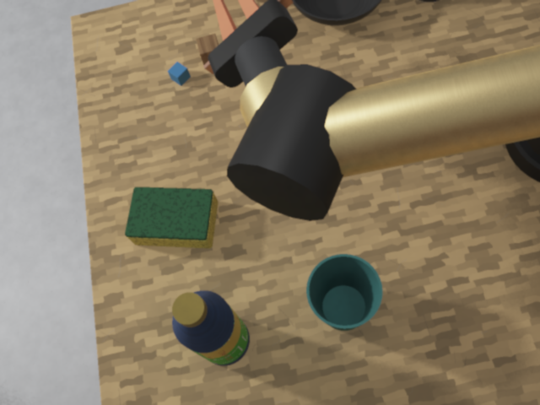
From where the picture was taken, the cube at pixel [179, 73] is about 81.2 cm away.
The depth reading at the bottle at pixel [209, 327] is 53.1 cm.
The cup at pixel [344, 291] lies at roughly 67.5 cm from the camera.
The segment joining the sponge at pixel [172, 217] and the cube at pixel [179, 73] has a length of 23.4 cm.
